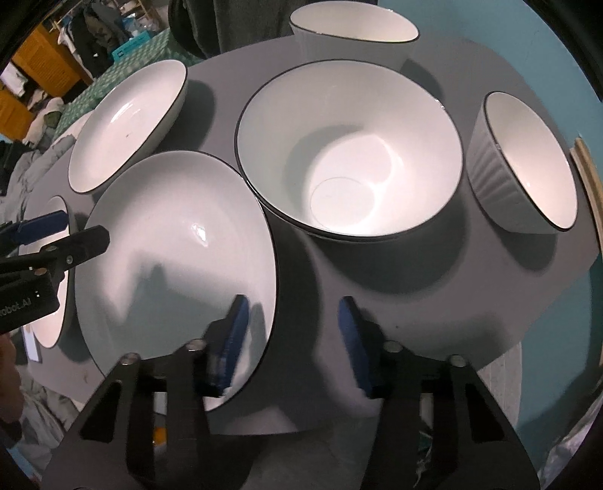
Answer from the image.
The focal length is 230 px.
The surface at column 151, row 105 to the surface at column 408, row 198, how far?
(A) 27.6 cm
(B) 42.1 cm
A
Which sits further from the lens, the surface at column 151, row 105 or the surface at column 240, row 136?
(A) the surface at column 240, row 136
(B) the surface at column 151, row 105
B
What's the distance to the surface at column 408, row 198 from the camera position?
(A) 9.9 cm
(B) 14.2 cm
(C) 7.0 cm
B
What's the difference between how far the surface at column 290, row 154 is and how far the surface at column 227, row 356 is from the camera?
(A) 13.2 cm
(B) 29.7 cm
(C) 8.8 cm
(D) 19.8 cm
C
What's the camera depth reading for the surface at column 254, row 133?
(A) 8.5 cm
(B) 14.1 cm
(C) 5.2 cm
B
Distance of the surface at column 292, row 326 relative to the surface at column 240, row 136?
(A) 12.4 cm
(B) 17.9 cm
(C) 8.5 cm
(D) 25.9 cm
A
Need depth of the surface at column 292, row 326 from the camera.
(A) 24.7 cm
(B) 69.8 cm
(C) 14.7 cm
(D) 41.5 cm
C
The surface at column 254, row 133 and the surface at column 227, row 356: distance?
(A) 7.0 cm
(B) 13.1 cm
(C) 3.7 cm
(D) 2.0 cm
B
